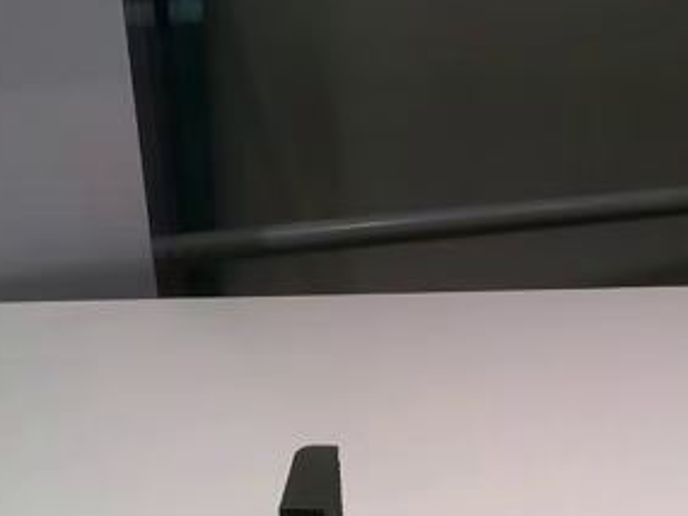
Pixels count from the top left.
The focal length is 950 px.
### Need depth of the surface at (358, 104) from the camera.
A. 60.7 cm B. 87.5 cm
B.

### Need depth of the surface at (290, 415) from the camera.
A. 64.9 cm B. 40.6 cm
B.

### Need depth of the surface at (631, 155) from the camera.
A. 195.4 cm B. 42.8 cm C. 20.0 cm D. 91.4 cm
D.

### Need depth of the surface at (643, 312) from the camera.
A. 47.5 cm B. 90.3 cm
A.

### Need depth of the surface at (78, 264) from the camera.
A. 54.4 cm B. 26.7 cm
A.

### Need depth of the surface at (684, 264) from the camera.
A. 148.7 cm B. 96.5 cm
B.

